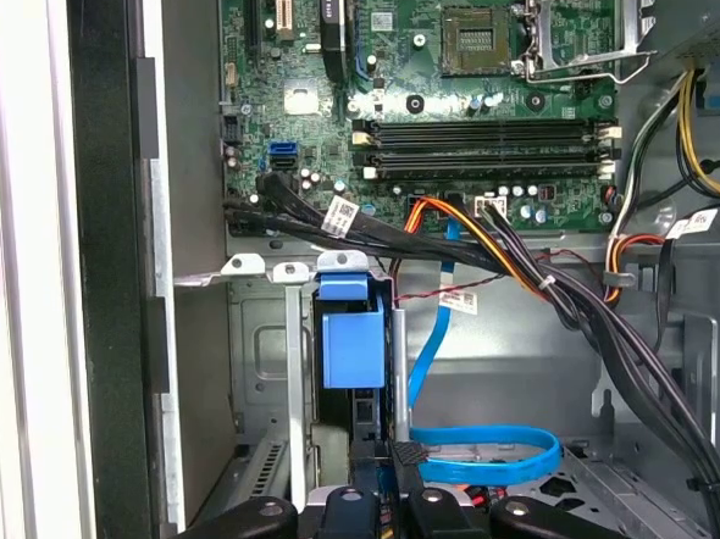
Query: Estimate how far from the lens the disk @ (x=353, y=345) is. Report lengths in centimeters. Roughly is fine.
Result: 17cm
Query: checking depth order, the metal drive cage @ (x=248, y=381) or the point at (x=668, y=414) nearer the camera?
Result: the point at (x=668, y=414)
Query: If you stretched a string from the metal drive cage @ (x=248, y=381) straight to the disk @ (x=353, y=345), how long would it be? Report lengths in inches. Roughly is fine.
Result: 7in
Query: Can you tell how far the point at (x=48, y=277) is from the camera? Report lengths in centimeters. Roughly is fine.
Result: 33cm
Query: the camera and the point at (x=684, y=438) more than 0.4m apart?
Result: no
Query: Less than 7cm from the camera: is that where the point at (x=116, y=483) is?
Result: no
